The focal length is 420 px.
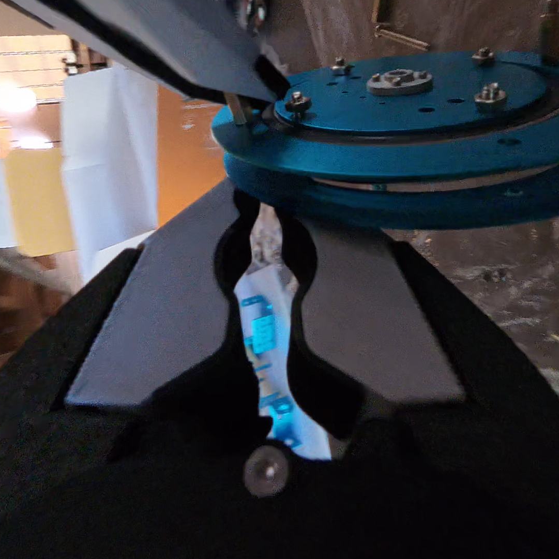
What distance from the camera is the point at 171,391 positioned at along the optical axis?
0.226 ft

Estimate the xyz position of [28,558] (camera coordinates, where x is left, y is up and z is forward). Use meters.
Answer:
(0.027, -0.029, 0.050)

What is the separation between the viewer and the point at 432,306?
0.269ft

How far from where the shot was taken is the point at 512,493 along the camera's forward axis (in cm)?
5.9

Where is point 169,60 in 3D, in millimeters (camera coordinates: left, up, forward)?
(28, 55, 94)

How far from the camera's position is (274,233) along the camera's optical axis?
0.399m

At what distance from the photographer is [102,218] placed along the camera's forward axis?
855 millimetres

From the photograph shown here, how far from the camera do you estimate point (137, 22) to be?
83mm

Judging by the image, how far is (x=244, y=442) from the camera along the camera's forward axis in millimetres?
318

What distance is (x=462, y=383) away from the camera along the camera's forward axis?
0.071 metres

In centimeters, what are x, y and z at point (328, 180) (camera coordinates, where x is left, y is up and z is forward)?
(-1.0, 2.2, 8.7)

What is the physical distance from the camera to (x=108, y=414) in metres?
0.066
